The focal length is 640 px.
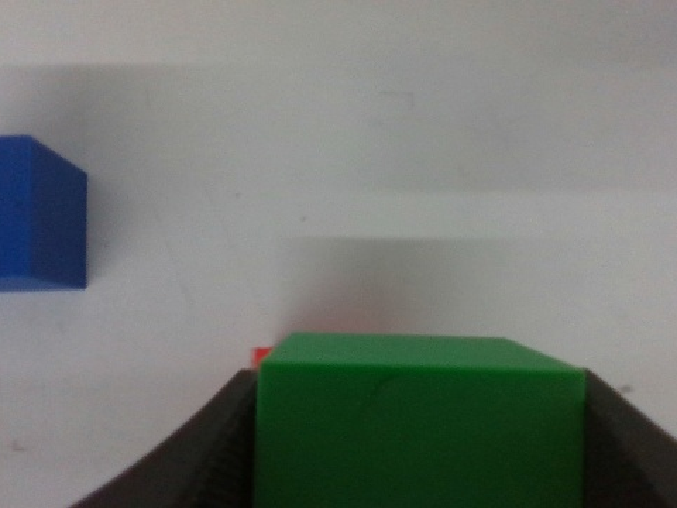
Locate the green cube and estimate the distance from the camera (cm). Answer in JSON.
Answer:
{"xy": [419, 431], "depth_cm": 10.5}

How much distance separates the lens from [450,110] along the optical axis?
0.28m

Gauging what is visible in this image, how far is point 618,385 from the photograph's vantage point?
26.1cm

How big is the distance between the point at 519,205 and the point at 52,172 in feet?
0.61

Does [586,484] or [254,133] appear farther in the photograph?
[254,133]

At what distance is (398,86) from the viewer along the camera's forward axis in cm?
28.5

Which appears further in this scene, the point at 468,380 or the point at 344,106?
the point at 344,106

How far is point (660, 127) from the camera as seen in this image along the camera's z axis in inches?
11.18

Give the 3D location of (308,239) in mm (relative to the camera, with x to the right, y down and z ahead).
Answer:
(-13, -6, 269)

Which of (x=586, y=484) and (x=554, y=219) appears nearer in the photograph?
(x=586, y=484)

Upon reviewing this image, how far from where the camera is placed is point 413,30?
291mm

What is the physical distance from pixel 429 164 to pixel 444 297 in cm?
5.9

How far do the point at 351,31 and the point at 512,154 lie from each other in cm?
9.1

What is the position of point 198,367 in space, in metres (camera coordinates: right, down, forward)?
(-0.056, 0.046, 0.258)

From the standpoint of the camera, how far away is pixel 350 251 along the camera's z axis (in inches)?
10.59

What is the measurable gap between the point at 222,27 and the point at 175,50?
0.91 inches

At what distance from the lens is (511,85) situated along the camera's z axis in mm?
286

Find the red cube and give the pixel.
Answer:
[260, 357]

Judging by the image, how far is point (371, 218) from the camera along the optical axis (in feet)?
0.89
